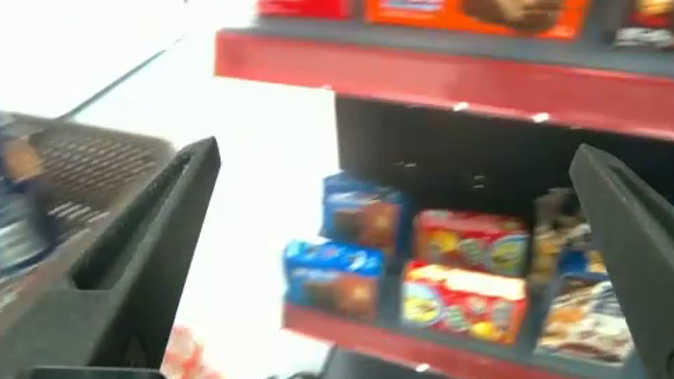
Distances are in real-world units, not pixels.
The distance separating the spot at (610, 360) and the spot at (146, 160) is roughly five hundred fifty millimetres.
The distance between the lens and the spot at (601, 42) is three hundred nineteen millimetres.
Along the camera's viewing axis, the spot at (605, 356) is five hundred twenty-six millimetres out.
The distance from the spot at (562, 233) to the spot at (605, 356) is one hundred sixty millimetres.
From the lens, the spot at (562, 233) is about five hundred nine millimetres away.
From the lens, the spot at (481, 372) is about five hundred fifty-eight millimetres away.
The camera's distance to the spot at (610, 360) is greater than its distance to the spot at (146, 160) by one hundred eighty-six millimetres.
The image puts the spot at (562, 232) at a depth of five hundred eleven millimetres.
